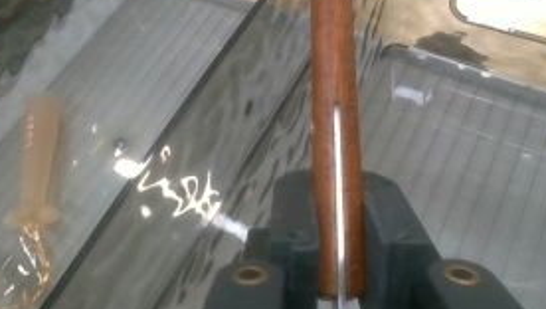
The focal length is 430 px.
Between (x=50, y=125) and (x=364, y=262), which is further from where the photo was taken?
(x=50, y=125)

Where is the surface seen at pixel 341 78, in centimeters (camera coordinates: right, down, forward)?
(1.5, -1.7, 9.5)

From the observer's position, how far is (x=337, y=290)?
83mm

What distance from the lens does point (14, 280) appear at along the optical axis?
0.221 meters

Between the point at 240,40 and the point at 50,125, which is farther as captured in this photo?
the point at 50,125

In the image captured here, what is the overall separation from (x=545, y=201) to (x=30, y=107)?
0.278 metres

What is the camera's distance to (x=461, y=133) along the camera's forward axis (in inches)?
8.80

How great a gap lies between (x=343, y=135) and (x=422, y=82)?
0.169 m

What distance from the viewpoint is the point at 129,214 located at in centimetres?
15.2

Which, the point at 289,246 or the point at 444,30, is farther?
the point at 444,30

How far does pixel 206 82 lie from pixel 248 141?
2.20 inches

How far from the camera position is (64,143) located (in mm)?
258

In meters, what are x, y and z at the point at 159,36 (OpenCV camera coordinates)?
(-0.074, -0.077, 0.290)

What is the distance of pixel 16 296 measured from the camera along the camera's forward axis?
0.217m

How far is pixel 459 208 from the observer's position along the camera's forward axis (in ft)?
0.670

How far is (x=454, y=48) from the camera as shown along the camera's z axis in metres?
0.239

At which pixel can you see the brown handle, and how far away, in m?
(331, 58), 0.095 m

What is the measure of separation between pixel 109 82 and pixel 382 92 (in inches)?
6.62
